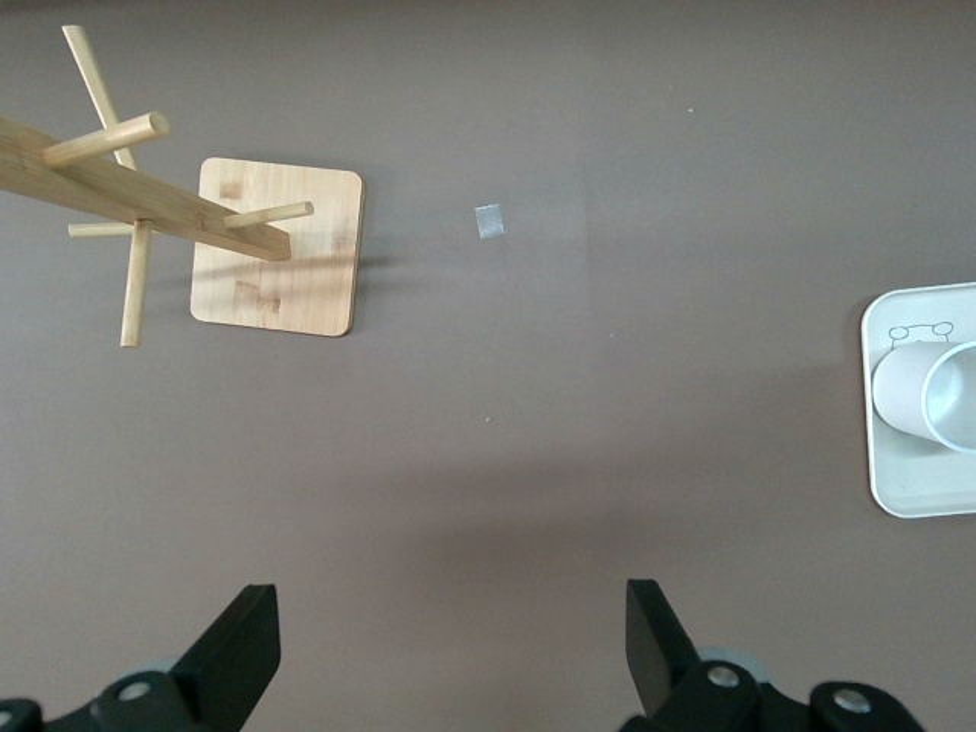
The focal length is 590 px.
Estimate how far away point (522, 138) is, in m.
0.56
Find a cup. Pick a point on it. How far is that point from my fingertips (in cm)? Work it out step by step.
Where the fingertips would meet: at (455, 596), depth ≈ 16.4 cm
Cup: at (923, 388), depth ≈ 48.4 cm
Ahead = object depth - fingertip depth = 48.4 - 16.4 = 32.0 cm
Right of the fingertips ≈ 36.6 cm
Down from the fingertips ≈ -4.9 cm
Straight-line distance = sqrt(ahead^2 + right^2 + down^2) = sqrt(32.0^2 + 36.6^2 + (-4.9)^2) = 48.9 cm
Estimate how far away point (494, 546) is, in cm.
59.6
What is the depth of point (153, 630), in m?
0.62
